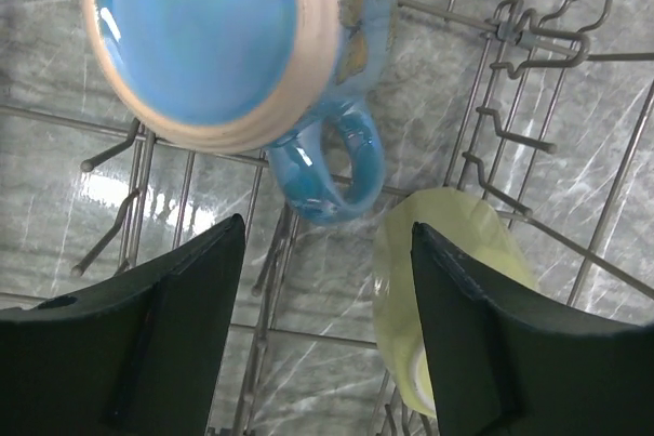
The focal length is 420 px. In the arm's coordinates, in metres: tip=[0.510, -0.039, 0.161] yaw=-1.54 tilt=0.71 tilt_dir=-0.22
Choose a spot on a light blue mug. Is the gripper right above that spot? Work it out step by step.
Light blue mug: pixel (241, 30)
Spot straight below the gripper: (323, 220)
Offset right in the image ≈ -0.026 m
Offset up in the image ≈ 0.064 m
Image right, in the arm's axes = (cos(yaw), sin(yaw)) = (cos(-1.54), sin(-1.54)) = (0.031, -1.000)
Image up, in the arm's axes = (-sin(yaw), cos(yaw)) = (1.000, 0.031)
Move = offset right · image right + offset up · image up = -0.026 · (0.031, -1.000) + 0.064 · (1.000, 0.031) = (0.063, 0.028) m
Target = tip + move = (0.510, -0.039) + (0.063, 0.028) = (0.573, -0.011) m
Length of the move = √(0.063² + 0.028²) = 0.069 m
Lined up (within 0.02 m)? 0.069 ≥ 0.02, so no
